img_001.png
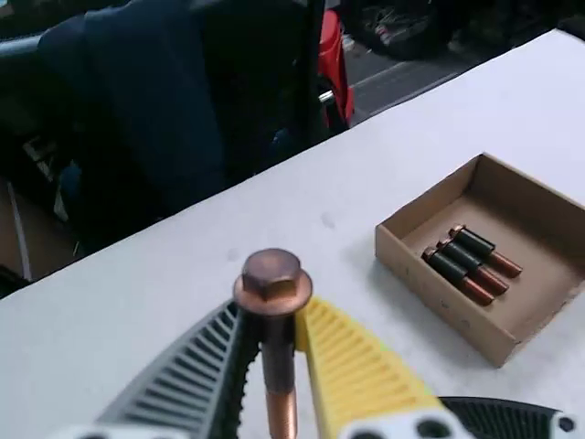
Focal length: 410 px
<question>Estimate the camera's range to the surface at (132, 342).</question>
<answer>43.3 cm</answer>
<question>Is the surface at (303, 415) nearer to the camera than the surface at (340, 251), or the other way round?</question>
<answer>The surface at (303, 415)</answer>
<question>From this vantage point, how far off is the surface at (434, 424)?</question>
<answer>7.4 cm</answer>
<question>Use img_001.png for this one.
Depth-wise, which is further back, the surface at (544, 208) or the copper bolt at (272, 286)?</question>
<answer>The surface at (544, 208)</answer>
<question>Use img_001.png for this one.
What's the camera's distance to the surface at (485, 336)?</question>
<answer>35.5 cm</answer>
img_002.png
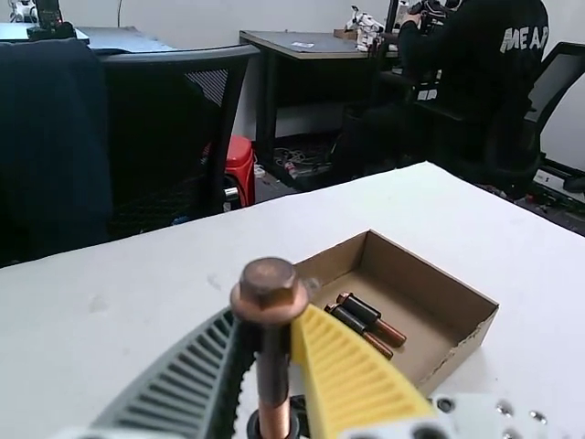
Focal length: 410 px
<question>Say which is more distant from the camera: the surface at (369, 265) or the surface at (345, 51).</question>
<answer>The surface at (345, 51)</answer>
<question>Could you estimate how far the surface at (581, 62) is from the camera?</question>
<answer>173.9 cm</answer>
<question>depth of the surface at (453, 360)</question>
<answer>40.9 cm</answer>
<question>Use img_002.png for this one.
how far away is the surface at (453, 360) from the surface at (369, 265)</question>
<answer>17.9 cm</answer>
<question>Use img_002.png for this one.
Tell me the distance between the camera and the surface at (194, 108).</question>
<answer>79.7 cm</answer>
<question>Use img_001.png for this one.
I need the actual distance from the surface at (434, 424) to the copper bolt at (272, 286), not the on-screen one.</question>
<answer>5.4 cm</answer>
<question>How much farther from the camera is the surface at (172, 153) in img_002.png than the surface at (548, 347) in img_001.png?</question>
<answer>46.8 cm</answer>
